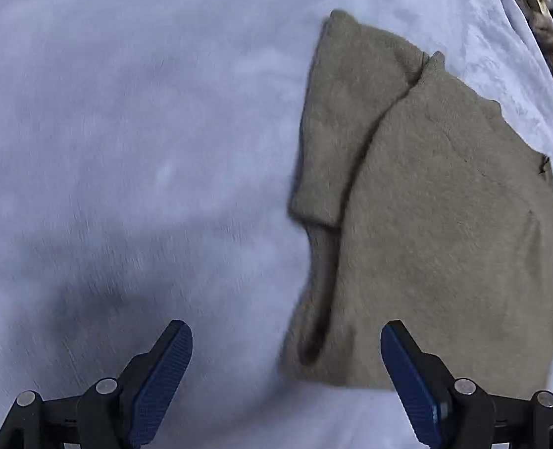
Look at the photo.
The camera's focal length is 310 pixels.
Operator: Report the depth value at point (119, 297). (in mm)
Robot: 123
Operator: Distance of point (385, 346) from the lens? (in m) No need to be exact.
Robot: 0.10
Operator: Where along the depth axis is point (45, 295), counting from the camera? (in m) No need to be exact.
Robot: 0.11
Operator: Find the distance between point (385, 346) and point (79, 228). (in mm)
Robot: 138
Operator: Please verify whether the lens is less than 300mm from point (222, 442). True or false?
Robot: true
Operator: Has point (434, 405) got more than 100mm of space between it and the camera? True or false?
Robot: false
